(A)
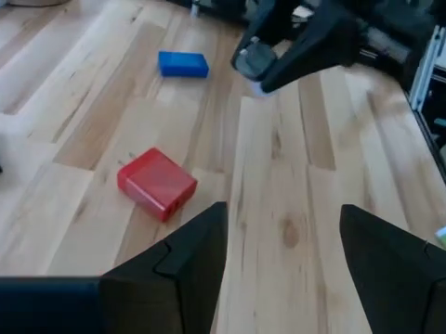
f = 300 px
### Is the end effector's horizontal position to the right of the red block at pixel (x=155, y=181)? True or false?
True.

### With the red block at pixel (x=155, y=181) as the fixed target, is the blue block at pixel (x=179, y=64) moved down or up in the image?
Down.

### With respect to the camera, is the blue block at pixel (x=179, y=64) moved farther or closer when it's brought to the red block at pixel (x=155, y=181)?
Closer.

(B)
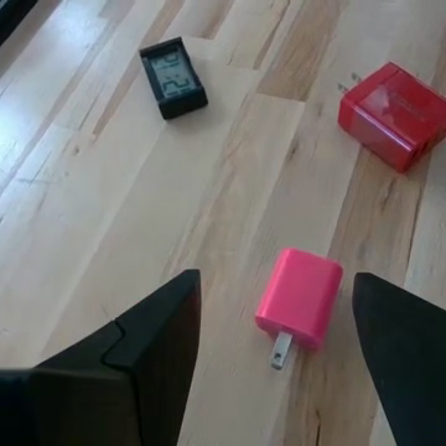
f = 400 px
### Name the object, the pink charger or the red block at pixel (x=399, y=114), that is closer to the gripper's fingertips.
The pink charger.

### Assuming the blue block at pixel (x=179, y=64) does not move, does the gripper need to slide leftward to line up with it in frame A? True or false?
True.

